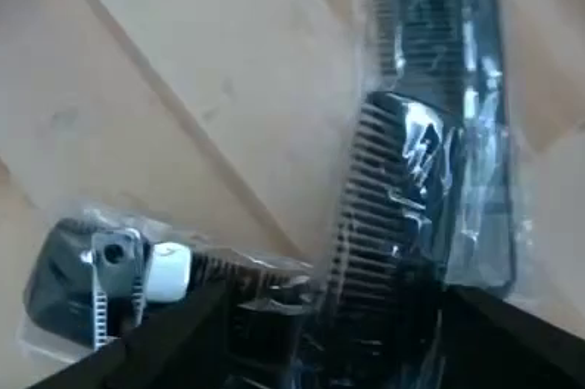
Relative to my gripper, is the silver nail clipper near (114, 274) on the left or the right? left
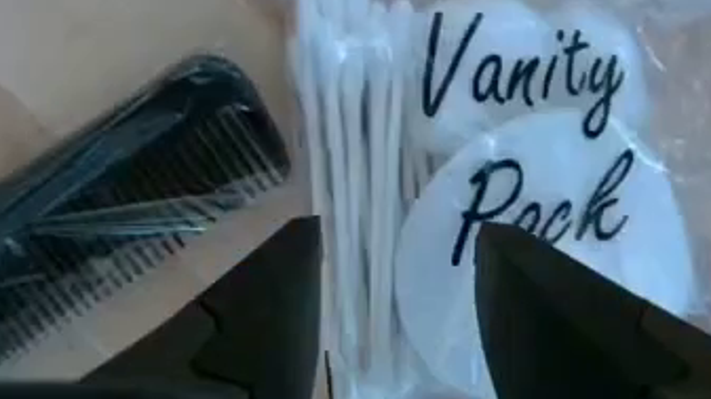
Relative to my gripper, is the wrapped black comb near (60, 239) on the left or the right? left
